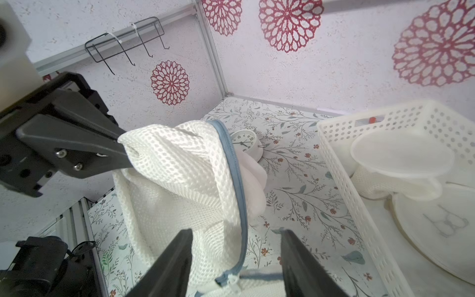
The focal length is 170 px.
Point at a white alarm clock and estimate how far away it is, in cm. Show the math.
Location: (246, 142)
Opposite edges: (231, 133), (263, 150)
Span in the image = sqrt((263 - 231)^2 + (150 - 133)^2) = 36 px
Real span ≈ 11.4 cm
Distance from the camera = focal length * real span / span in the image = 170 * 11.4 / 36 = 53.8 cm
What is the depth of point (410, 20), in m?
0.36
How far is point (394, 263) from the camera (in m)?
0.21
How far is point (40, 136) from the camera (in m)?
0.13
